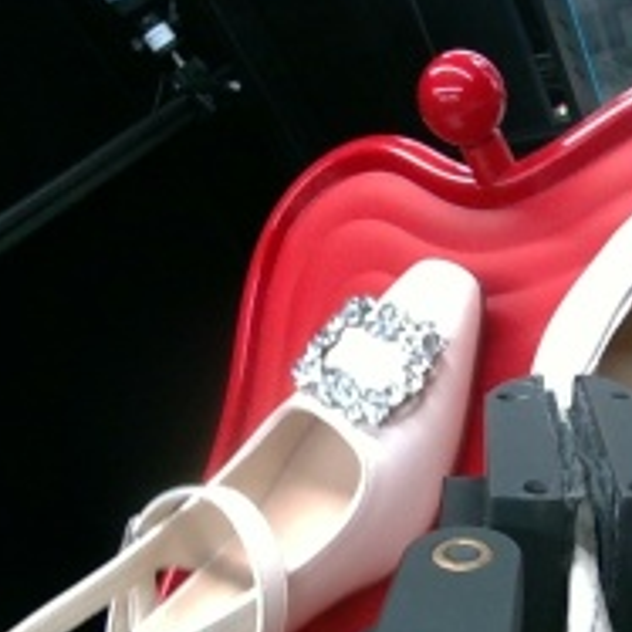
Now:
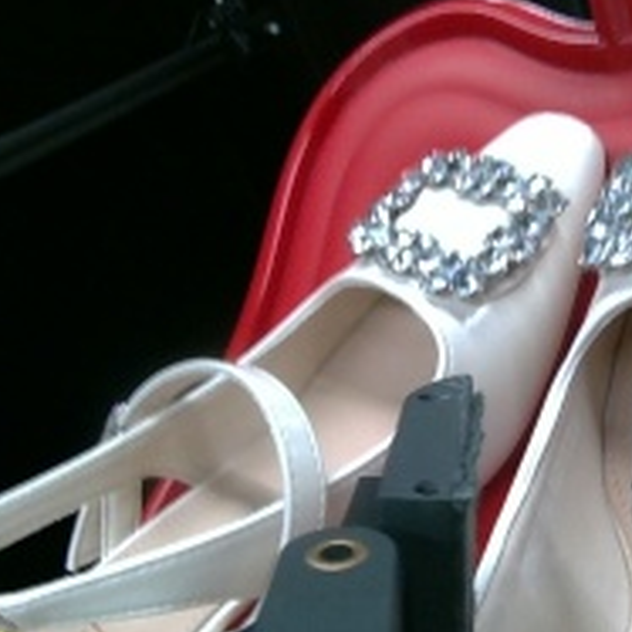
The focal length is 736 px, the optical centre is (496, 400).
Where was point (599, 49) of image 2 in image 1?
[477, 189]
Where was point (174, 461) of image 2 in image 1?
[178, 555]
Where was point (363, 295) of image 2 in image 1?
[303, 419]
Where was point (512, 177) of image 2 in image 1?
[407, 321]
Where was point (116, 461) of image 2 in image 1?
[134, 563]
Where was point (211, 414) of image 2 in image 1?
[200, 518]
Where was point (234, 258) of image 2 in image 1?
[221, 304]
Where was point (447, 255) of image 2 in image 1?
[362, 390]
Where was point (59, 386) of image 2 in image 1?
[68, 445]
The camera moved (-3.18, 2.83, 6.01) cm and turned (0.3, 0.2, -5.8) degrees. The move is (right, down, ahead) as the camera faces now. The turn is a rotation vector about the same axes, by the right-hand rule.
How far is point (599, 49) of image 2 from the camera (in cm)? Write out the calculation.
Match in image 1: (477, 189)
Lens distortion: small
Without the rotation = (477, 189) rotated by (-0.3, -0.2, 5.8) degrees = (496, 192)
Disparity in y = 192 - 49 = 143 px
Pixels from centre = 192 - 400 = -208 px
Depth = (focal length × move down - pixels from centre × move ahead) / disparity = (736 × 2.83 - (-208) × 6.01) / 143 = (2082.88 - (-1250.08)) / 143 = 3332.96 / 143 = 23.3 cm
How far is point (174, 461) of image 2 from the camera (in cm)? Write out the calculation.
Match in image 1: (178, 555)
Lens distortion: small
Without the rotation = (178, 555) rotated by (-0.3, -0.2, 5.8) degrees = (160, 526)
Disparity in y = 526 - 461 = 65 px
Pixels from centre = 526 - 400 = 126 px
Depth = (focal length × move down - pixels from centre × move ahead) / disparity = (736 × 2.83 - 126 × 6.01) / 65 = (2082.88 - 757.26) / 65 = 1325.62 / 65 = 20.4 cm
